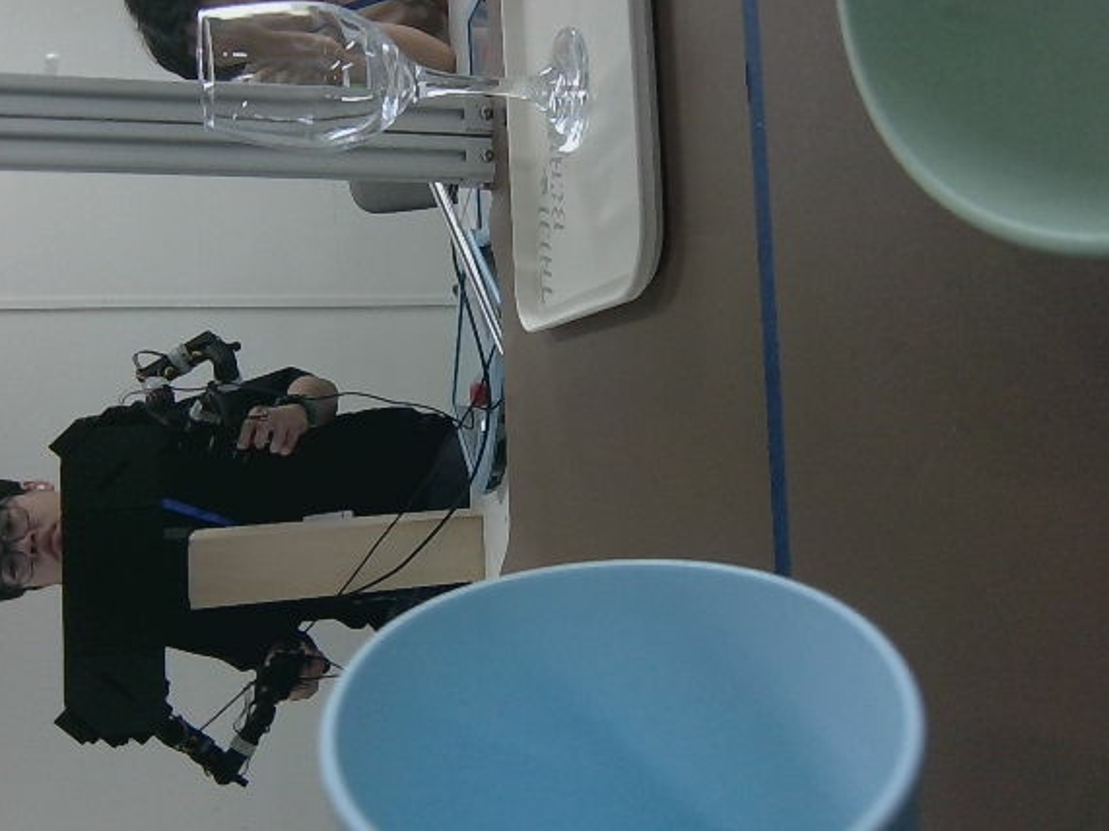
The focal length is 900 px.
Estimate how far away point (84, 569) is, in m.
1.154
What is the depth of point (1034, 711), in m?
0.208
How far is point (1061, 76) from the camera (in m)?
0.159
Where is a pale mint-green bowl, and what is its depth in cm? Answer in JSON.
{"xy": [1007, 24], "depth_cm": 16.5}
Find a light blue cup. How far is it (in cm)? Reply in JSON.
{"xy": [575, 738], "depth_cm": 19.3}
